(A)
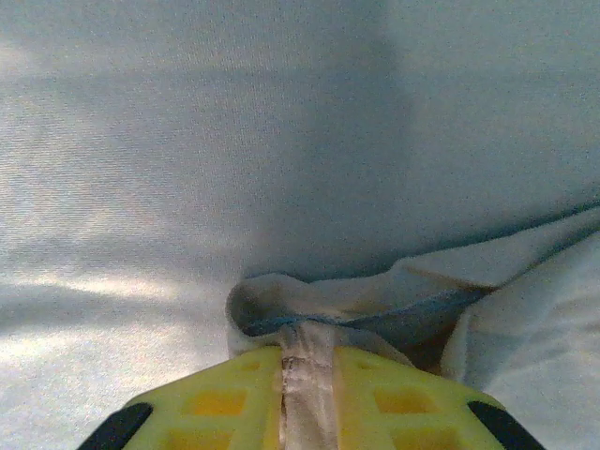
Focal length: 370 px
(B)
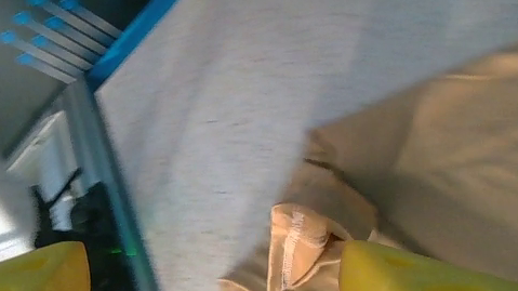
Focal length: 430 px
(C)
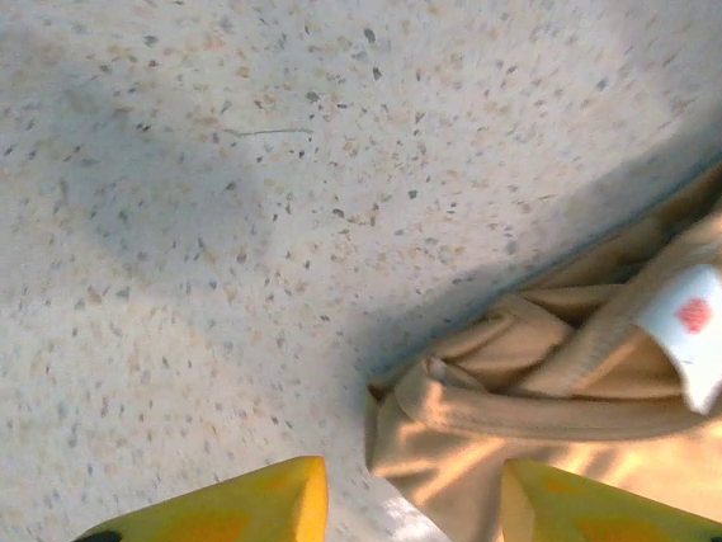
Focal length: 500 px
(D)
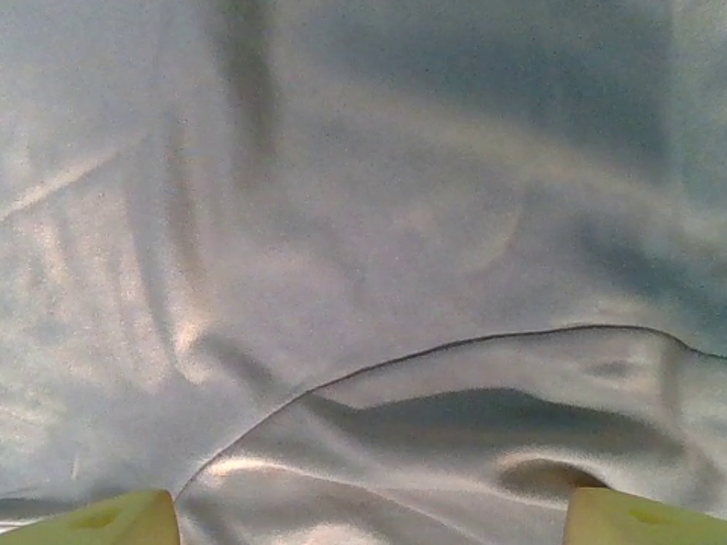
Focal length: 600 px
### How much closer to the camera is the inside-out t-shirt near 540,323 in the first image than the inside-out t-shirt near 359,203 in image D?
4.0cm.

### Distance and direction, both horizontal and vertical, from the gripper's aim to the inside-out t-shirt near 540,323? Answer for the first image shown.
5.8cm right / 1.1cm up.

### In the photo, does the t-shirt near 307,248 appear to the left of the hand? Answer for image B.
No.

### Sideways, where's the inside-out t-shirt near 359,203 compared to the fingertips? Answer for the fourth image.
0.2cm left.

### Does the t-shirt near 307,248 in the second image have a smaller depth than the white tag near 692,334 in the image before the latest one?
No.

